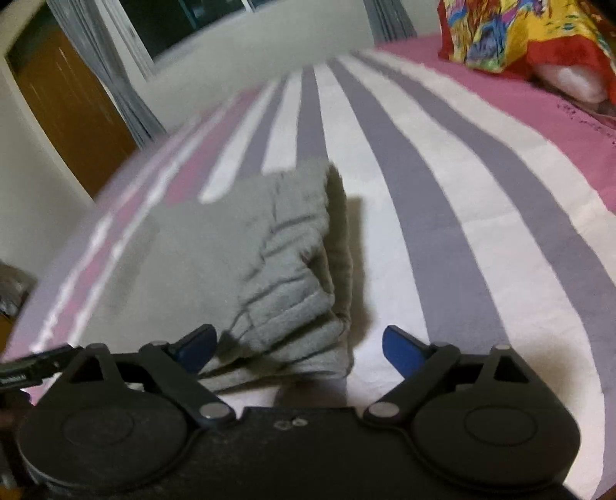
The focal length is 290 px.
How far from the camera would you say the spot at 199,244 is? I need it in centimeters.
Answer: The spot at 199,244 sits about 22.9 centimeters away.
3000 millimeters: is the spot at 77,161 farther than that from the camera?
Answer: No
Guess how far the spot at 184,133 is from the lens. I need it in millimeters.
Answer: I'd say 929 millimeters.
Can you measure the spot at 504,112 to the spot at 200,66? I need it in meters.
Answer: approx 1.946 meters
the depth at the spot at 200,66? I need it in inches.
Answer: The spot at 200,66 sits about 60.0 inches away.
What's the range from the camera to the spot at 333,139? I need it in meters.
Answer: The spot at 333,139 sits about 0.371 meters away.
